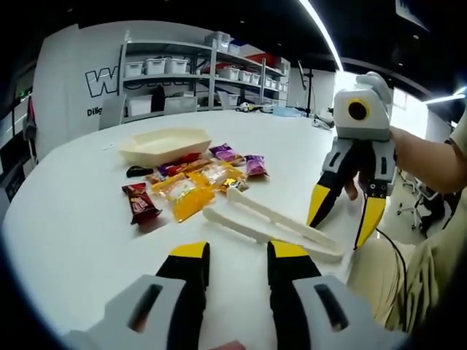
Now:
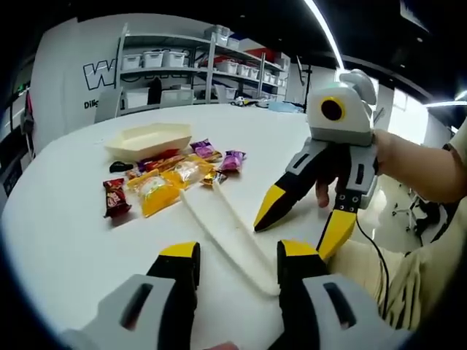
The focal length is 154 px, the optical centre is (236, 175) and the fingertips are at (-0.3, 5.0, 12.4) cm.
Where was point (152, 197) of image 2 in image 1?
[185, 201]
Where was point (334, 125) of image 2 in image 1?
[360, 124]
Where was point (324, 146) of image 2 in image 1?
[350, 144]
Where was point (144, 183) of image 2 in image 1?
[173, 187]
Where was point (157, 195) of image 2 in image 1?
[190, 199]
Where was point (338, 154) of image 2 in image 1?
[364, 150]
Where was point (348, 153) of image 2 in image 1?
[372, 148]
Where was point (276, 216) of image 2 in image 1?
[323, 213]
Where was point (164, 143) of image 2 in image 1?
[185, 147]
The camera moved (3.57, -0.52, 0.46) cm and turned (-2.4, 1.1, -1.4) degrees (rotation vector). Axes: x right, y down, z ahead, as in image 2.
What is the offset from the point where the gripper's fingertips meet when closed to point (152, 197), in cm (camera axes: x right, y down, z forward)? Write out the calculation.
Match in image 1: (185, 201)
Lens distortion: too large to triangulate
Depth ~ 15.5 cm
Right of the camera ~ -9.5 cm
Down from the camera ~ 2.6 cm
Offset = (right, down, depth) - fingertips = (-9.5, 2.6, 15.5) - (-0.3, 5.0, 12.4) = (-9.2, -2.4, 3.1) cm
Would closing now pinch that exact spot? no
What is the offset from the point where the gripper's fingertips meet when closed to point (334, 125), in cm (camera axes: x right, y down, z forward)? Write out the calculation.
Match in image 1: (360, 124)
Lens distortion: too large to triangulate
Depth ~ 12.9 cm
Right of the camera ~ 10.1 cm
Down from the camera ~ -5.1 cm
Offset = (right, down, depth) - fingertips = (10.1, -5.1, 12.9) - (-0.3, 5.0, 12.4) = (10.4, -10.1, 0.5) cm
Would closing now pinch that exact spot? no
